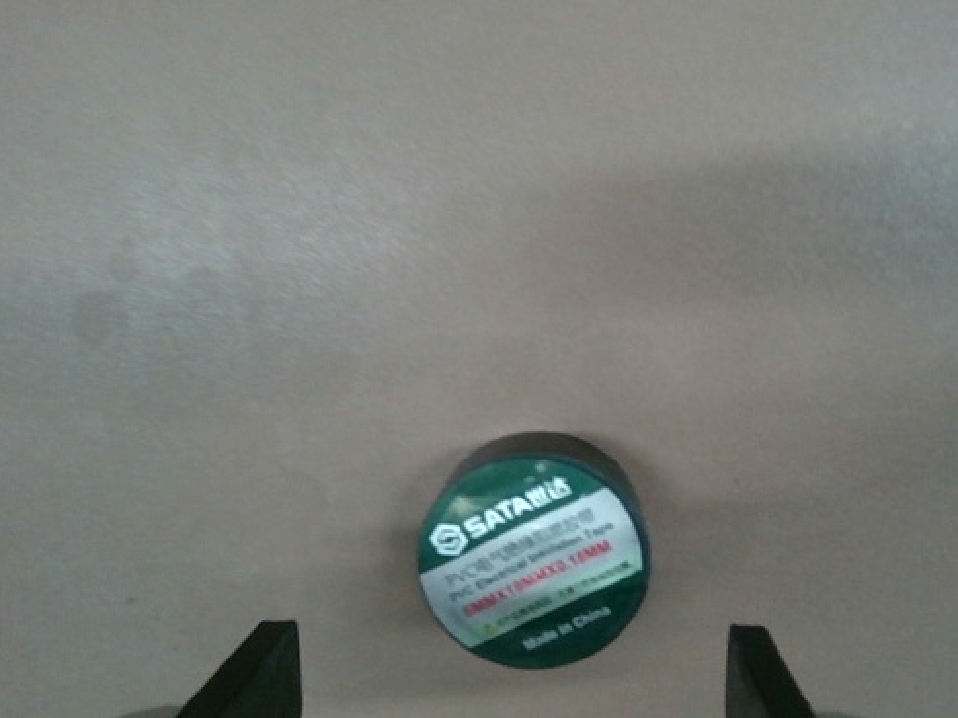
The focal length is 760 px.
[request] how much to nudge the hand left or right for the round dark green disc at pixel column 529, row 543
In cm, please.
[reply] 0.4 cm right
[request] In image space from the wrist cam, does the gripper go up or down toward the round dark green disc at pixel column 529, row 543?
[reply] up
